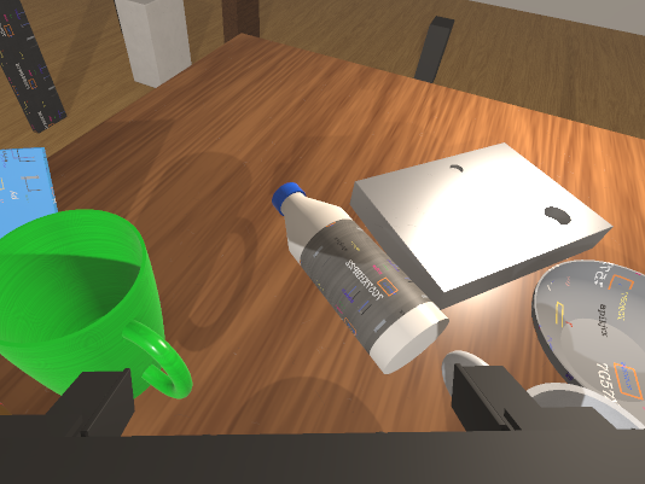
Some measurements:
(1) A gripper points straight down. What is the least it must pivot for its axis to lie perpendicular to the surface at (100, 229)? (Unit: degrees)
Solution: 89
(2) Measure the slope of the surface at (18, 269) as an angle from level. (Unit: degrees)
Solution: 88
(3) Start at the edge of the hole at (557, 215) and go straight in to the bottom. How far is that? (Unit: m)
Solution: 0.014
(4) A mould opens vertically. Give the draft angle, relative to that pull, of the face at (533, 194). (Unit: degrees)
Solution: 90
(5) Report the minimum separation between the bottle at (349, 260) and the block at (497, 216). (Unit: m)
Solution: 0.019
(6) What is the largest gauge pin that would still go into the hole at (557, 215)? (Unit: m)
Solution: 0.024
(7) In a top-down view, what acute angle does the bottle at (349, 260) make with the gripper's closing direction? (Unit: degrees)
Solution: 59
